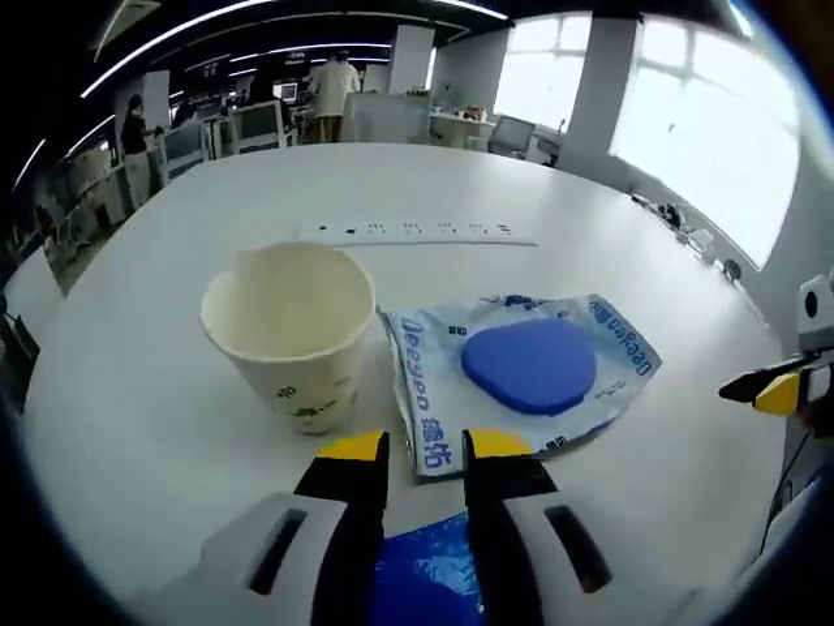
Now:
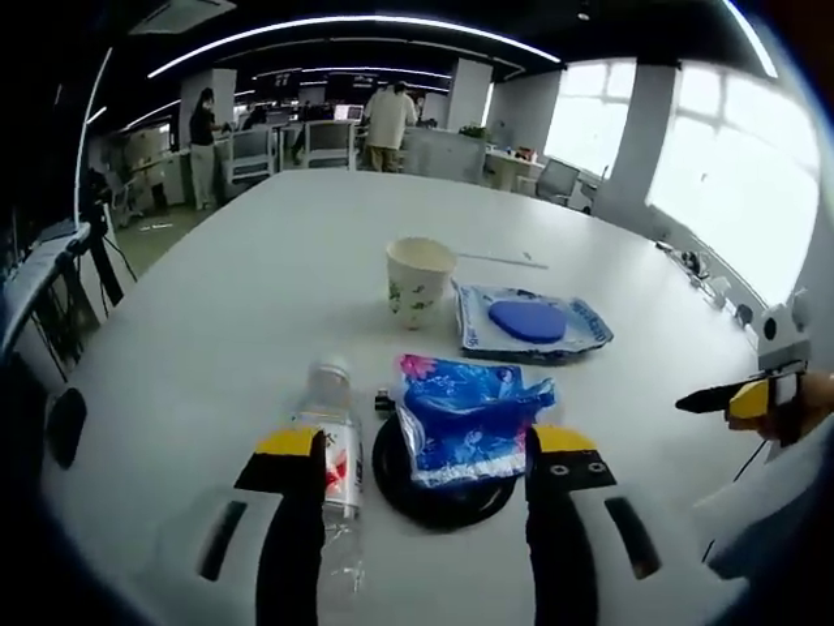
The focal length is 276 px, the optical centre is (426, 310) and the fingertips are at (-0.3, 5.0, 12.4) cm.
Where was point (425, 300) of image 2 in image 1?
[311, 401]
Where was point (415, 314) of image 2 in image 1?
[307, 420]
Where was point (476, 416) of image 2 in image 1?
out of view
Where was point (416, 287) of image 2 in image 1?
[280, 390]
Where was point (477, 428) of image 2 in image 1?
out of view
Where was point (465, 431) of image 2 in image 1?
out of view
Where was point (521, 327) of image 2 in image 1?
[524, 389]
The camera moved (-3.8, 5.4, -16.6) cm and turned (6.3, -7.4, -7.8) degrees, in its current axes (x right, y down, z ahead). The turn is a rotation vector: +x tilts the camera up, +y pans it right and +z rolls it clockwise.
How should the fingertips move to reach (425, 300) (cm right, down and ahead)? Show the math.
Same point in image 1: (311, 401)
Lens distortion: small
Without the rotation = (311, 401) rotated by (-6.3, 7.4, 7.8) degrees = (334, 416)
Disparity in y = 416 - 300 = 116 px
Pixels from centre = 416 - 310 = 106 px
Depth = (focal length × move down - pixels from centre × move ahead) / disparity = (276 × 5.4 - 106 × (-16.6)) / 116 = (1490.4 - (-1759.6)) / 116 = 3250 / 116 = 28.0 cm
Right of the camera = (x - centre x) × depth / focal length = (425 - 426) × 28.0 / 276 = -0.1 cm
Down from the camera = (y - centre y) × depth / focal length = (300 - 310) × 28.0 / 276 = -1.0 cm
From the fingertips = (right, down, depth) - fingertips = (-0.1, -1.0, 28.0) - (-0.3, 5.0, 12.4) = (0.2, -6.0, 15.6) cm
Is that point where the fingertips would close? no
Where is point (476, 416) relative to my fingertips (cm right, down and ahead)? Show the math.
Same point in image 1: out of view, so can't triangulate
Depth ≈ 18.0 cm
Right of the camera ≈ 3.5 cm
Down from the camera ≈ 7.4 cm
From the fingertips = (right, down, depth) - fingertips = (3.5, 7.4, 18.0) - (-0.3, 5.0, 12.4) = (3.8, 2.4, 5.6) cm
Is that point where the fingertips would close? no
